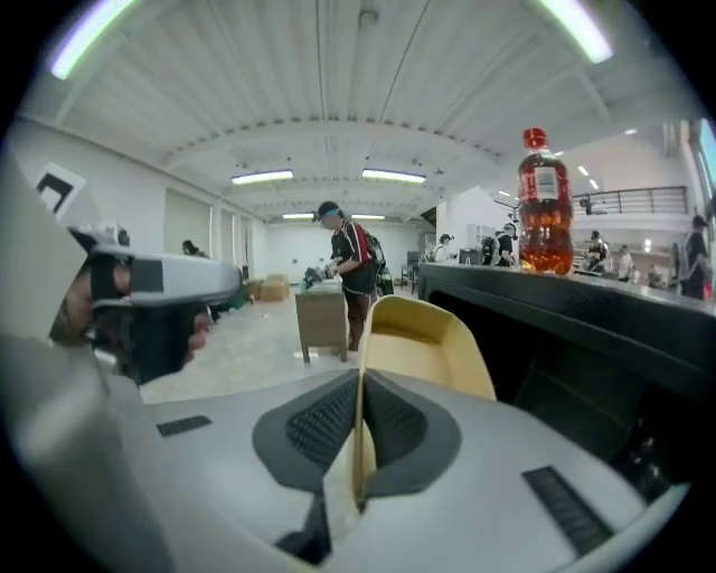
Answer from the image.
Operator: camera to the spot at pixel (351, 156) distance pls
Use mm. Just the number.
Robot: 2550
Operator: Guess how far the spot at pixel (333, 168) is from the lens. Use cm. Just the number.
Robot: 295.3
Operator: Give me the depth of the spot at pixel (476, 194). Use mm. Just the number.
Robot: 3572
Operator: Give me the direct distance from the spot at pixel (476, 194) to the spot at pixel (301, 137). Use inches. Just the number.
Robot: 166.0
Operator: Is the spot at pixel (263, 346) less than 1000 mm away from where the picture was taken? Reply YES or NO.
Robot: NO
